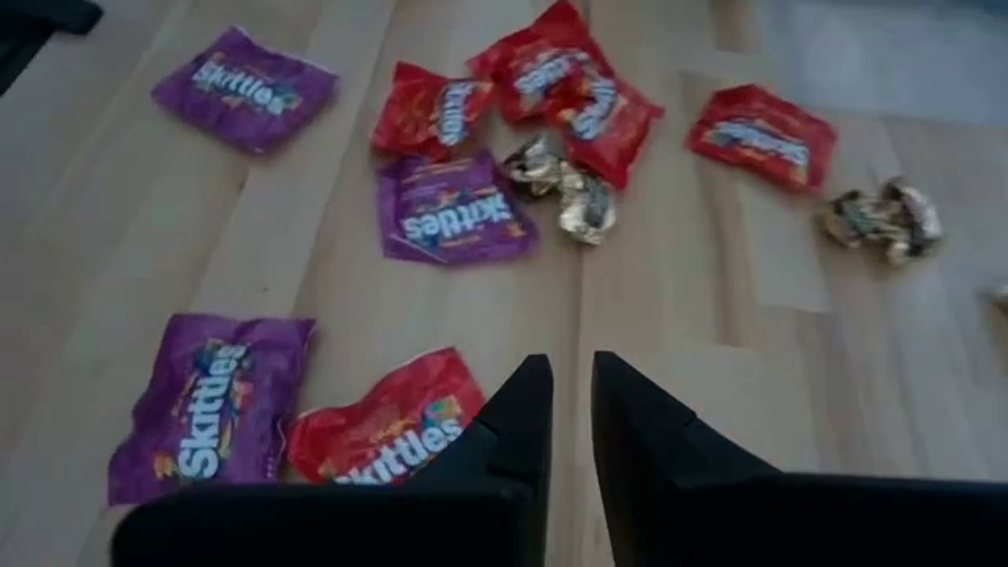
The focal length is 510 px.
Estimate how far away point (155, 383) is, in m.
0.218
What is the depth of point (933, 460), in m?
0.236
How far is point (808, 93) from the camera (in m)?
0.351
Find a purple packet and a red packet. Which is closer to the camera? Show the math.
Purple packet: at (214, 407), depth ≈ 20.5 cm
Red packet: at (753, 131), depth ≈ 31.4 cm
Comparison: 20.5 < 31.4
Answer: purple packet
